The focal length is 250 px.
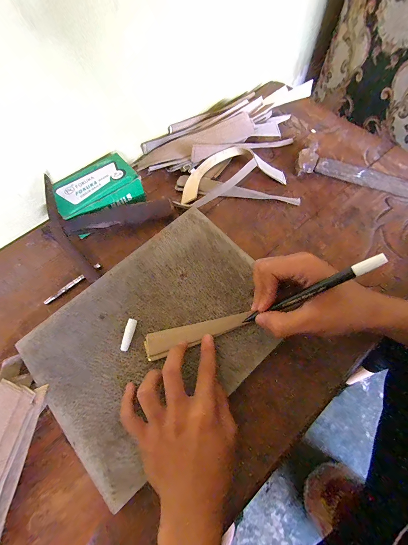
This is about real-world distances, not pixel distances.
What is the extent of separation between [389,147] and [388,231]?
17.7 centimetres

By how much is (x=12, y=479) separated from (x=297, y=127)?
2.108 ft

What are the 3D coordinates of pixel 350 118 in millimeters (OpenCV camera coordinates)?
(318, -333, 535)

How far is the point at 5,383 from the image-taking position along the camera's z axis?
0.269 meters

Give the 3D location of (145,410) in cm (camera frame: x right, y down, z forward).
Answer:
(-5.5, 13.1, 23.4)

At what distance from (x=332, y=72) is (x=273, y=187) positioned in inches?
14.06

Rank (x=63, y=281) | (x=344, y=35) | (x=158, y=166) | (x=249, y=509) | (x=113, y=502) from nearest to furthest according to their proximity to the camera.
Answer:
(x=113, y=502) < (x=63, y=281) < (x=158, y=166) < (x=344, y=35) < (x=249, y=509)

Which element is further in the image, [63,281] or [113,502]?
[63,281]

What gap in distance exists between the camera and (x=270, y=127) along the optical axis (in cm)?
42.4

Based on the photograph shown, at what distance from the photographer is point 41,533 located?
242 mm

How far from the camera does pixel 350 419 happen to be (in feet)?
2.046

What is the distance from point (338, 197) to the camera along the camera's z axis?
40.2 cm

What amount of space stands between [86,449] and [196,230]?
0.940ft

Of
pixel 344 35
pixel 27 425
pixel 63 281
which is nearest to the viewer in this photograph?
pixel 27 425

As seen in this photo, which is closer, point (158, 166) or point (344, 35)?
point (158, 166)

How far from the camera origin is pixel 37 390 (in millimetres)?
272

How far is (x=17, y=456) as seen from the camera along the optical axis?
0.812 ft

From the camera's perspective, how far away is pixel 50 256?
1.192ft

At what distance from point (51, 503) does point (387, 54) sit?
781 millimetres

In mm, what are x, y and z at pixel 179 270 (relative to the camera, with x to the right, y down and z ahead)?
(-33, -3, 335)

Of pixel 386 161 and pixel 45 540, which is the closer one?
pixel 45 540

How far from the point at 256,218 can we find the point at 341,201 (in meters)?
0.142

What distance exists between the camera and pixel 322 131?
47.2cm
